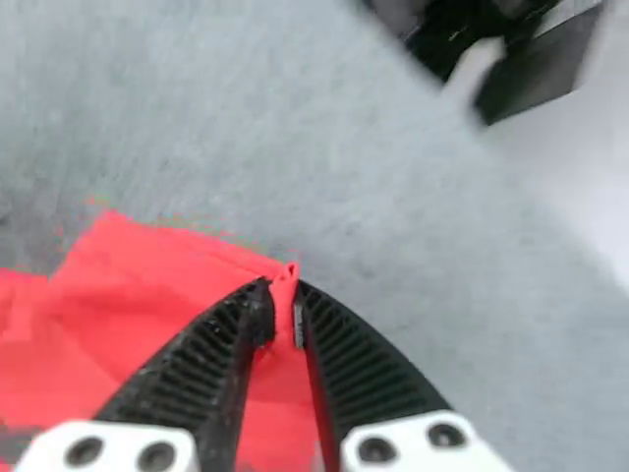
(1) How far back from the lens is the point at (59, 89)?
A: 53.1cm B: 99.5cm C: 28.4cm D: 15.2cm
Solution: C: 28.4cm
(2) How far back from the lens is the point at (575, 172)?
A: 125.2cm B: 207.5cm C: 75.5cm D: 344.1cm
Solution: C: 75.5cm
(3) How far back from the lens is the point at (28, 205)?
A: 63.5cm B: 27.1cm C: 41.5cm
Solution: B: 27.1cm
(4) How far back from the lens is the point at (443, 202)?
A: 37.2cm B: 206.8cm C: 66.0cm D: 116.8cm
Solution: A: 37.2cm
